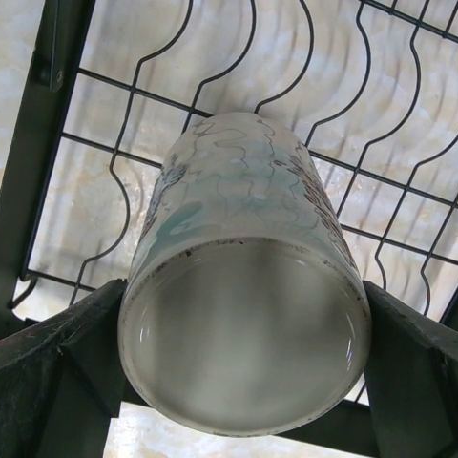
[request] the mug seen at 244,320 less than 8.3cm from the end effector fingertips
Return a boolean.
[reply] true
